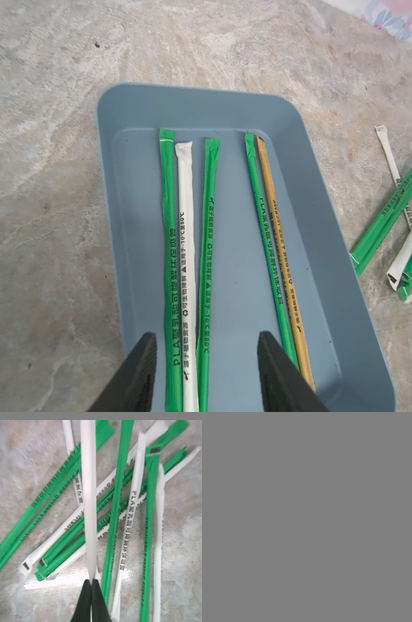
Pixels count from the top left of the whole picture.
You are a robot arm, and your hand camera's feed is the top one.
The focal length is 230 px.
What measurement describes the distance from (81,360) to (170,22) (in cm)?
30.9

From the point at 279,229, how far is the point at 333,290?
0.225 feet

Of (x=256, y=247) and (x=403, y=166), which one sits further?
(x=403, y=166)

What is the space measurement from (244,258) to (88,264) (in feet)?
0.397

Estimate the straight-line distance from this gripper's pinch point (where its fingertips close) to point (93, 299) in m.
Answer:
0.102

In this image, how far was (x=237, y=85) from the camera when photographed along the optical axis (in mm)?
267

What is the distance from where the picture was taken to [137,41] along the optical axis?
238 mm

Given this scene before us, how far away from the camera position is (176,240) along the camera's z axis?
17.9 cm

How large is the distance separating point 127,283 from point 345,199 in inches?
9.87

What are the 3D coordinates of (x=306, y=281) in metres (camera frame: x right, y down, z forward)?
(0.095, 0.066, 0.214)

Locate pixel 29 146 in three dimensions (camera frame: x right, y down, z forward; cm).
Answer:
(-13.2, -4.1, 17.5)

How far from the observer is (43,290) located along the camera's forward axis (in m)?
0.152

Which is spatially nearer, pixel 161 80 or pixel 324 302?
pixel 324 302

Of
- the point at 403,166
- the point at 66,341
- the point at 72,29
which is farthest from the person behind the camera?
the point at 403,166

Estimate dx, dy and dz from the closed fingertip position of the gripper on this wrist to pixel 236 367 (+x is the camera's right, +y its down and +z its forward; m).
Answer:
(0.021, 0.061, 0.076)

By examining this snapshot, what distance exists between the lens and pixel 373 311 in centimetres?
23.4

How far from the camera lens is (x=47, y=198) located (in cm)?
16.9

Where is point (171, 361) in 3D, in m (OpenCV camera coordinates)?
(-0.023, 0.098, 0.154)

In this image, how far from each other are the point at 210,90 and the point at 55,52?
5.54 inches

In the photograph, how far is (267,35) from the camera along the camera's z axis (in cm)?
31.5

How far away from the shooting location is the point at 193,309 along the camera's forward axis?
0.165 meters

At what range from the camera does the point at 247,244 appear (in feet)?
0.667

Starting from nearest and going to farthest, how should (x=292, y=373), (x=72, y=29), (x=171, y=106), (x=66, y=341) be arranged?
1. (x=292, y=373)
2. (x=66, y=341)
3. (x=171, y=106)
4. (x=72, y=29)

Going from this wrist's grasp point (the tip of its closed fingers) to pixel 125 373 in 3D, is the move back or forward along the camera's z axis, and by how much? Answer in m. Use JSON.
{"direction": "back", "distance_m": 0.025}

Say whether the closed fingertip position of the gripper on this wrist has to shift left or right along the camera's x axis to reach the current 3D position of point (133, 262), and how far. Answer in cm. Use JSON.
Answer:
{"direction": "left", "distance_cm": 5.5}

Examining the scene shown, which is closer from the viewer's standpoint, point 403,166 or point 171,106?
point 171,106

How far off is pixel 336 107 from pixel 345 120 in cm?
2.1
